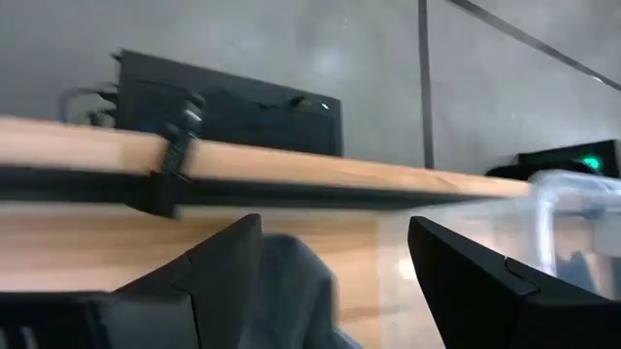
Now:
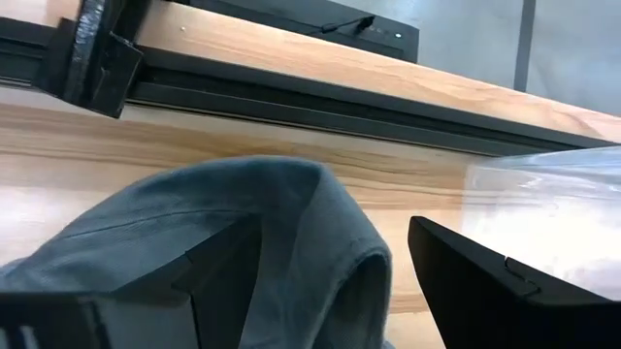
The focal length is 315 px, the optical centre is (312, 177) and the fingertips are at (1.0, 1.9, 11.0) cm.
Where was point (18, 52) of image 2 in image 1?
[116, 187]
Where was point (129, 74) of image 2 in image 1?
[182, 194]
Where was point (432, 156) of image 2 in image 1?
[354, 215]
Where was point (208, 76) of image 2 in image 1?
[225, 188]
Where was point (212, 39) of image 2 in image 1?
[225, 164]
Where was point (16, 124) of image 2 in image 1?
[101, 228]
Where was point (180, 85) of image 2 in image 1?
[208, 195]
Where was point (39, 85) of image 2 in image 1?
[130, 205]
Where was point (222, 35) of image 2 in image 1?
[231, 160]
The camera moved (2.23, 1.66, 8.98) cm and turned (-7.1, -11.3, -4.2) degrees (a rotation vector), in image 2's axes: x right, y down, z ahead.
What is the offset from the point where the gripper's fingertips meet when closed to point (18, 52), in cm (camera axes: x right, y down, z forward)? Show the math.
Match in image 1: (116, 187)
Lens distortion: small
Corrected for the turn = (116, 187) rotated by (7.1, 11.3, 4.2) degrees = (194, 138)
Shift in x = 194 - 18 = 176 px
Pixels from centre = 194 - 312 = -118 px
Depth = (focal length * move right - pixels from centre * move ahead) / shift = (315 * 2.23 - (-118) * 8.98) / 176 = (702.45 - (-1059.64)) / 176 = 1762.09 / 176 = 10.0 cm
Right of the camera = (x - centre x) * depth / focal length = (18 - 312) * 10.0 / 315 = -9.3 cm
Down from the camera = (y - centre y) * depth / focal length = (52 - 177) * 10.0 / 315 = -4.0 cm
From the fingertips = (right, down, depth) - fingertips = (-9.3, -4.0, 10.0) - (1.0, 1.9, 11.0) = (-10.3, -5.9, -1.0) cm
Between the fingers? no
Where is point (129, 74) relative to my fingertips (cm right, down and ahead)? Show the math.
Match in image 1: (182, 194)
Lens distortion: small
Corrected for the turn = (182, 194) rotated by (7.1, 11.3, 4.2) degrees = (250, 148)
Shift in x = 250 - 129 = 121 px
Pixels from centre = 250 - 312 = -62 px
Depth = (focal length * move right - pixels from centre * move ahead) / shift = (315 * 2.23 - (-62) * 8.98) / 121 = (702.45 - (-556.76)) / 121 = 1259.21 / 121 = 10.4 cm
Right of the camera = (x - centre x) * depth / focal length = (129 - 312) * 10.4 / 315 = -6.0 cm
Down from the camera = (y - centre y) * depth / focal length = (74 - 177) * 10.4 / 315 = -3.4 cm
From the fingertips = (right, down, depth) - fingertips = (-6.0, -3.4, 10.4) - (1.0, 1.9, 11.0) = (-7.0, -5.3, -0.6) cm
Between the fingers? no
